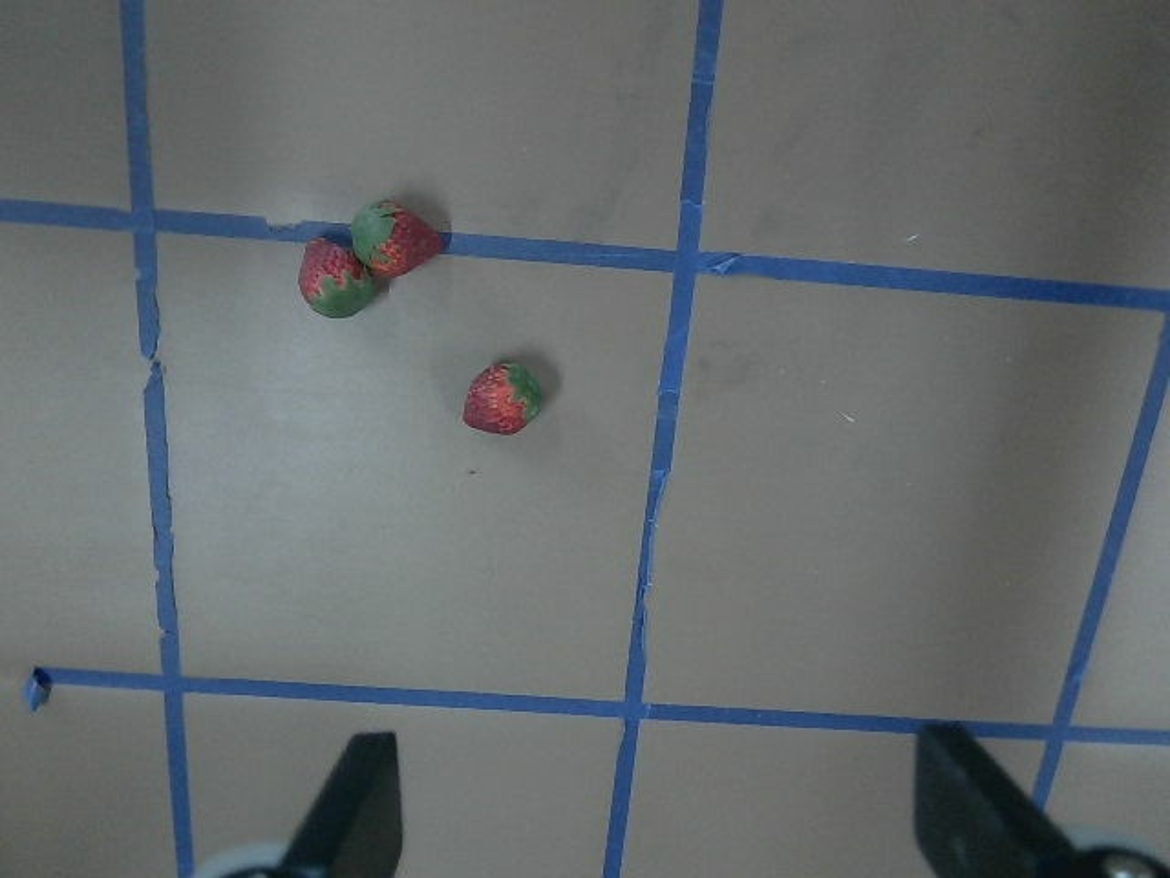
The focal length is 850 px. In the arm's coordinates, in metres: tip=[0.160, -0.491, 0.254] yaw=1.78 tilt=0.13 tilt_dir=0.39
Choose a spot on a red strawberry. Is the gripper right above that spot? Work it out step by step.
Red strawberry: pixel (501, 403)
Where the gripper would land: (604, 438)
Error right in the picture ≈ -0.045 m
Error up in the picture ≈ 0.025 m
Picture right, in the arm's axes = (cos(yaw), sin(yaw)) = (cos(1.78), sin(1.78)) = (-0.208, 0.978)
Picture up, in the arm's axes = (-sin(yaw), cos(yaw)) = (-0.978, -0.208)
Move = error right × picture right + error up × picture up = -0.045 × (-0.208, 0.978) + 0.025 × (-0.978, -0.208) = (-0.015, -0.049) m
New position = tip + move = (0.160, -0.491) + (-0.015, -0.049) = (0.145, -0.540) m
Distance to move = √((-0.015)² + (-0.049)²) = 0.051 m
Lined up (within 0.02 m)? 0.051 ≥ 0.02, so no
